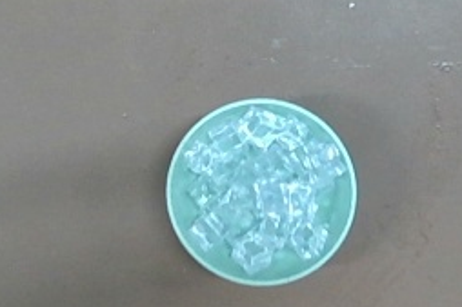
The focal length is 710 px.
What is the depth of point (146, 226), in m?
0.56
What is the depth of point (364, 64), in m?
0.53
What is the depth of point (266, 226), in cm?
51.4
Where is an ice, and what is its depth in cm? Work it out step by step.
Position in the image: (262, 197)
Edges: (238, 264), (278, 111)
Apparent size = sqrt((278 - 238)^2 + (264 - 111)^2) = 158 px
True size: about 11.6 cm
Depth = focal length * true size / apparent size = 710 * 11.6 / 158 = 52.1 cm
